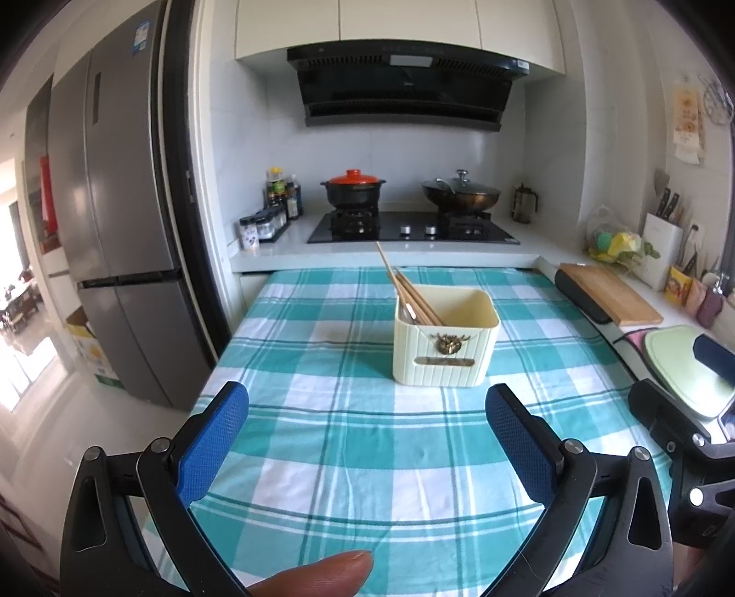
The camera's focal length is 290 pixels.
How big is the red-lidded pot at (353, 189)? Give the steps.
Physical span ~ 19.8 cm
Edge pixels: (326, 189), (380, 189)
Span in pixels = 380 - 326 = 54 px
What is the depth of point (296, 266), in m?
0.86
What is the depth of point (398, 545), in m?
0.23
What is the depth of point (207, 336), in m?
0.93
